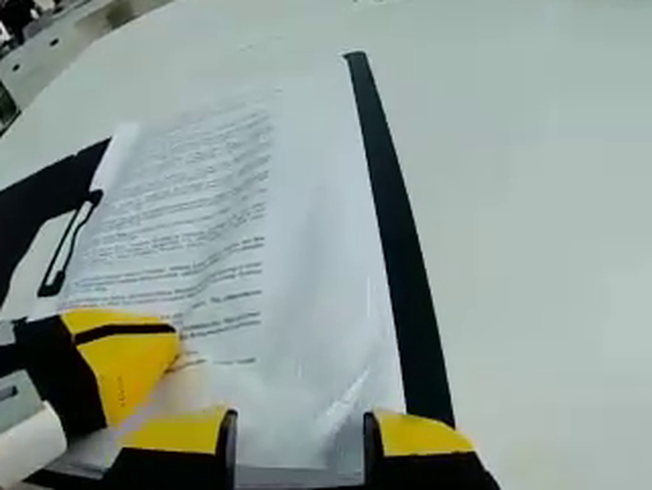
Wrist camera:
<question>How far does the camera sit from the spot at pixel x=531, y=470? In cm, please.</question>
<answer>11.0 centimetres.</answer>
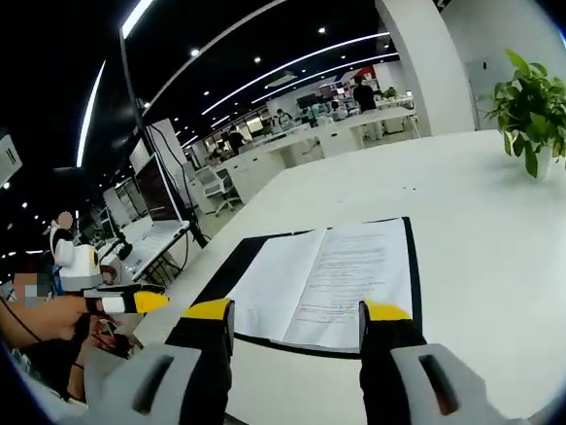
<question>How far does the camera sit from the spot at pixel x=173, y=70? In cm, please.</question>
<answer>250.4 centimetres.</answer>
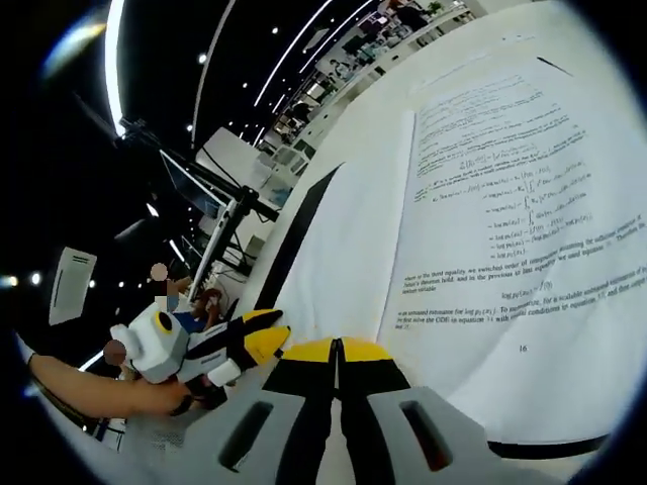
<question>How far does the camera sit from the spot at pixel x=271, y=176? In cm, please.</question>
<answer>387.8 centimetres.</answer>
